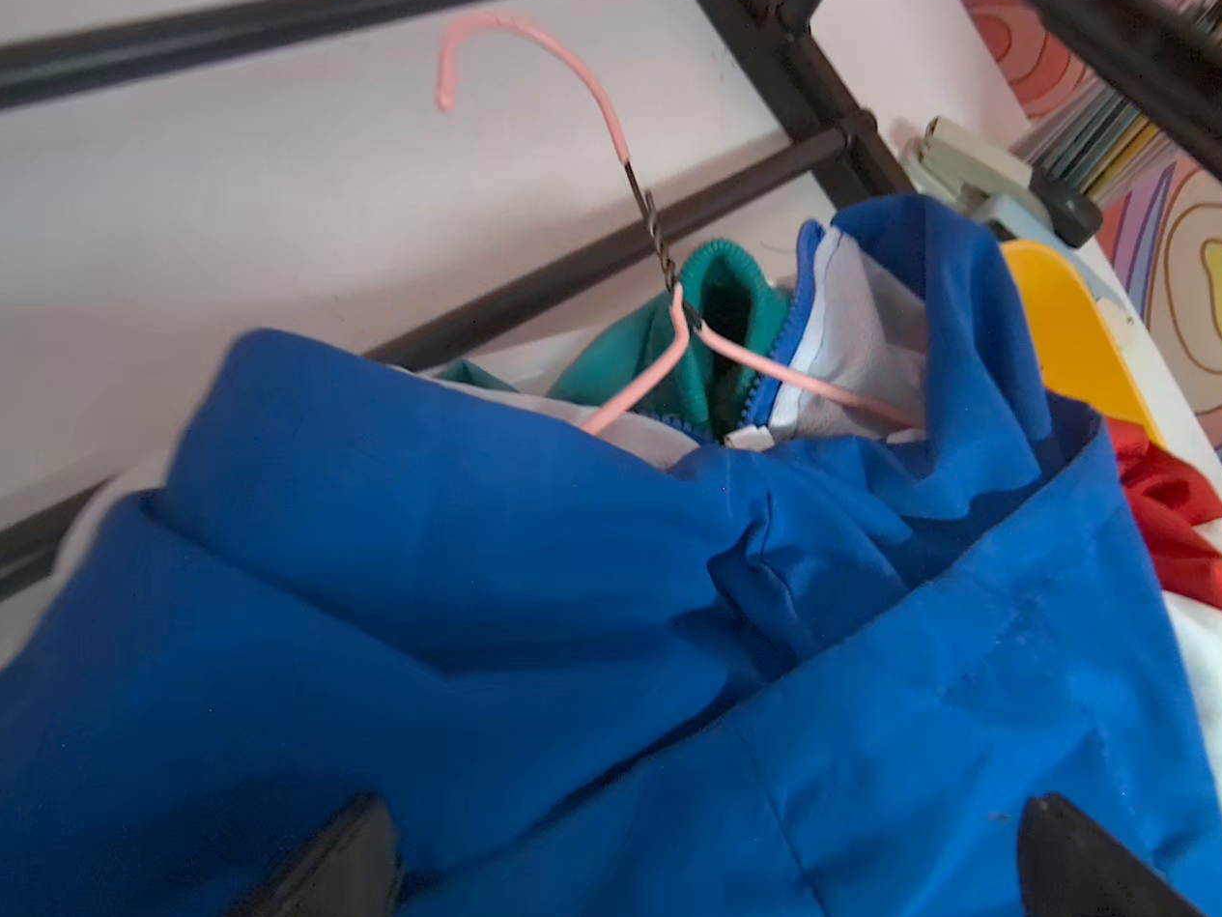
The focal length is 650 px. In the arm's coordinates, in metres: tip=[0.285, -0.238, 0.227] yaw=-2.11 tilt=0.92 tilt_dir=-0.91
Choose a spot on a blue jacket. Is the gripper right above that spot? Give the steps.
Blue jacket: pixel (704, 703)
Spot straight below the gripper: (485, 766)
Gap right in the image ≈ 0.018 m
Gap up in the image ≈ 0.017 m
Image right, in the arm's axes = (cos(yaw), sin(yaw)) = (cos(-2.11), sin(-2.11)) = (-0.513, -0.858)
Image up, in the arm's axes = (-sin(yaw), cos(yaw)) = (0.858, -0.513)
Move = gap right * image right + gap up * image up = 0.018 * (-0.513, -0.858) + 0.017 * (0.858, -0.513) = (0.005, -0.024) m
Target = tip + move = (0.285, -0.238) + (0.005, -0.024) = (0.290, -0.262) m
Length of the move = sqrt(0.005^2 + (-0.024)^2) = 0.025 m
Lined up (within 0.02 m)? 0.025 >= 0.02, so no
